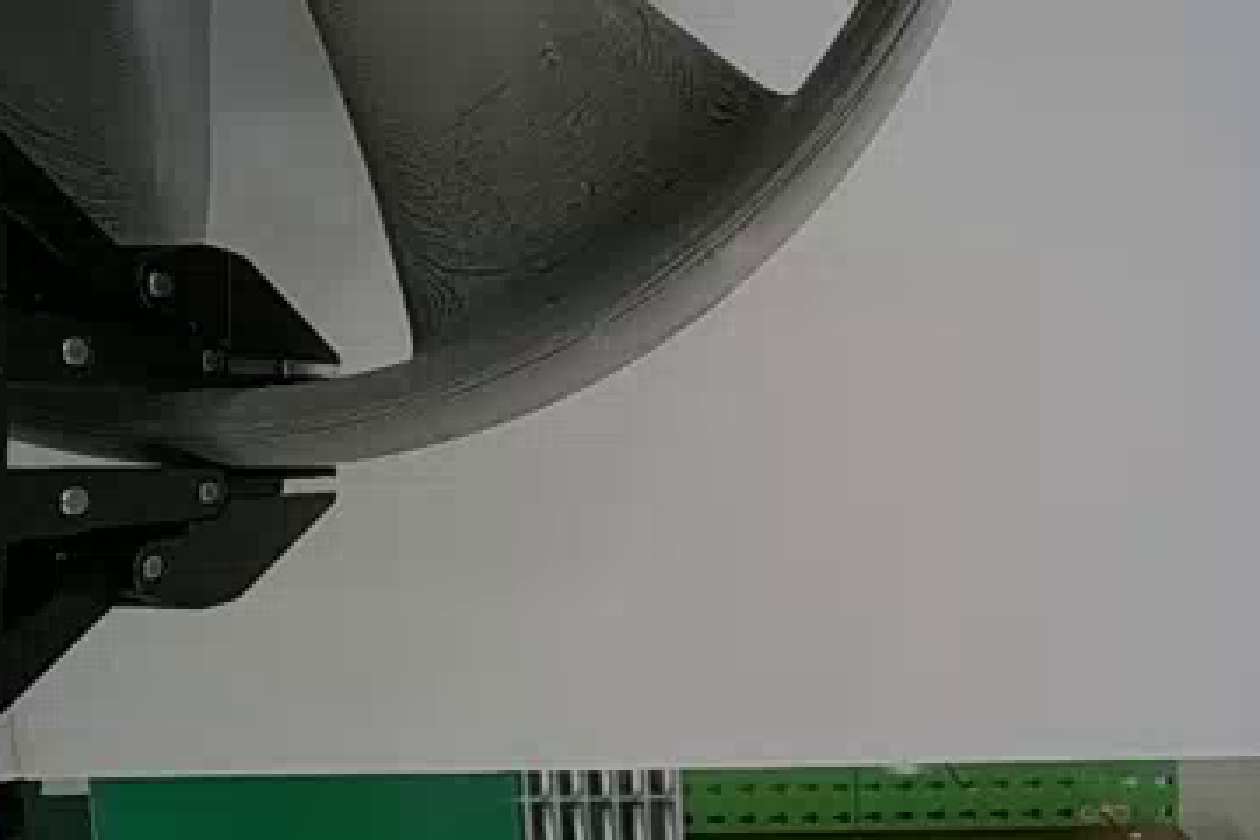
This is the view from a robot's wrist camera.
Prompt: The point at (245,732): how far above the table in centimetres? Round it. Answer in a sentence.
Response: The point at (245,732) is 0 cm above the table.

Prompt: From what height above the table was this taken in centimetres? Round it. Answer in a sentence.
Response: The lens's height over the table is 28 cm.

